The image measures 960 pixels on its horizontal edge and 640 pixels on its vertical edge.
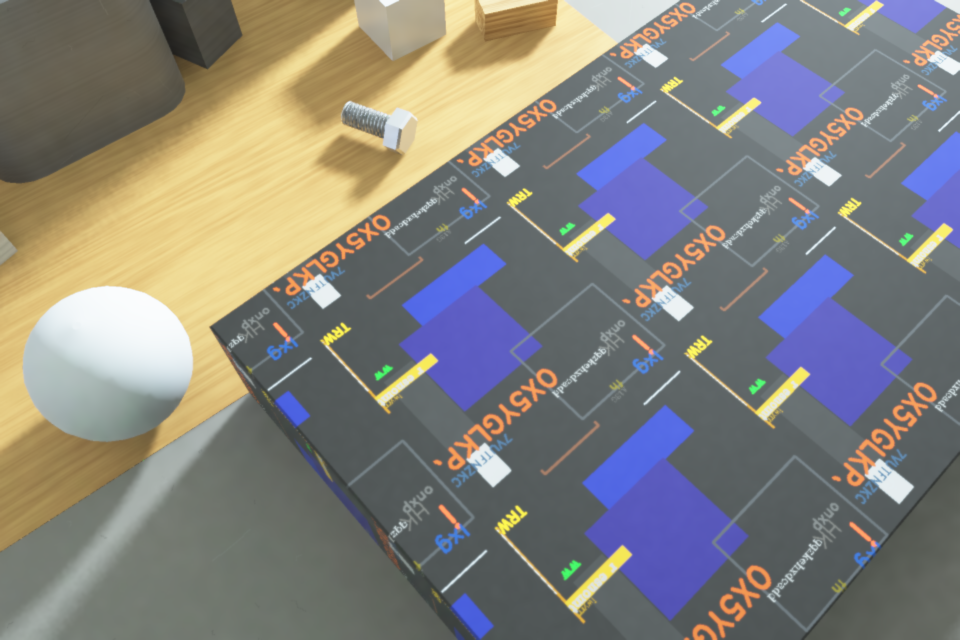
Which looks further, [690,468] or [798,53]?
[798,53]

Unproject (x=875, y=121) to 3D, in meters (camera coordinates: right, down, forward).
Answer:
(0.158, -0.079, 0.320)

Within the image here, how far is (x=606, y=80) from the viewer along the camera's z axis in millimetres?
333

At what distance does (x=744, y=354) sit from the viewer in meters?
0.268

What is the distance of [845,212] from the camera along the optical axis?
0.298 meters

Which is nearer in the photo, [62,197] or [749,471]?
[749,471]

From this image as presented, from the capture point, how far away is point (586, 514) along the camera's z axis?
0.242 m

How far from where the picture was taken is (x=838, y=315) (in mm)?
276

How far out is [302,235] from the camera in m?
0.362

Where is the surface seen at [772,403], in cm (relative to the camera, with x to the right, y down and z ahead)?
(9.5, 2.7, 25.9)

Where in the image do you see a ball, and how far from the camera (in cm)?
[107,364], 27.2 cm

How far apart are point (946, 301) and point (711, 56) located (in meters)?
0.138

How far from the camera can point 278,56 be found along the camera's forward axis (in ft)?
1.379

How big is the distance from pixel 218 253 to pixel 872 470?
273 millimetres

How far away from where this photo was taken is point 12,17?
0.321 metres

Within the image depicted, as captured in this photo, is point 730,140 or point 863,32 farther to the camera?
point 863,32

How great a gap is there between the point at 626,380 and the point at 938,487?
0.137m

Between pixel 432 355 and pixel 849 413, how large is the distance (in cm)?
13.6
